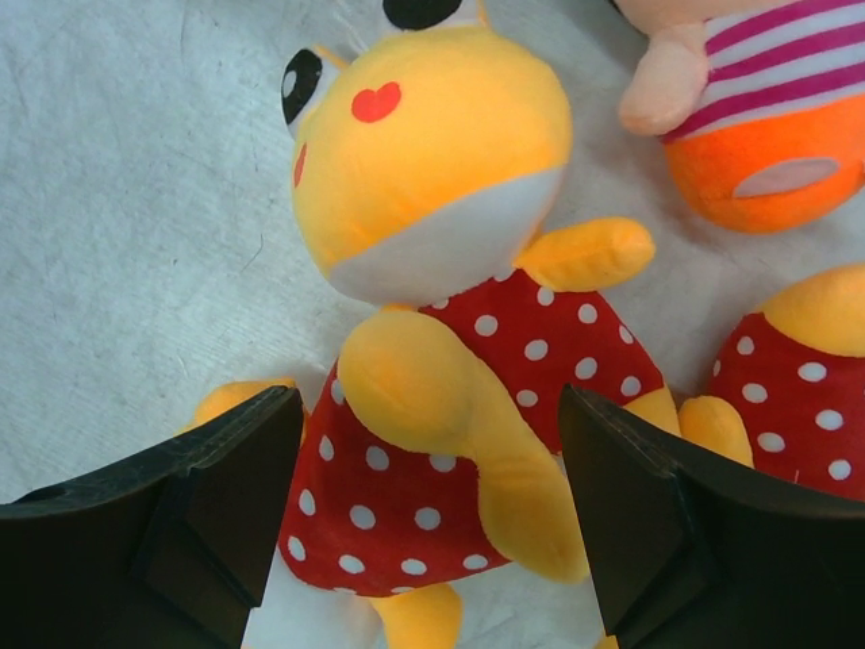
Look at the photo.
Q: If someone at the camera is told to take the leftmost of the two, which do they pick, the red dotted dress at pixel (383, 521) or the toy at pixel (749, 87)?
A: the red dotted dress
Q: If you removed whichever of the toy at pixel (749, 87) or the red dotted dress at pixel (383, 521) is further left in the image, which would remain?
A: the toy
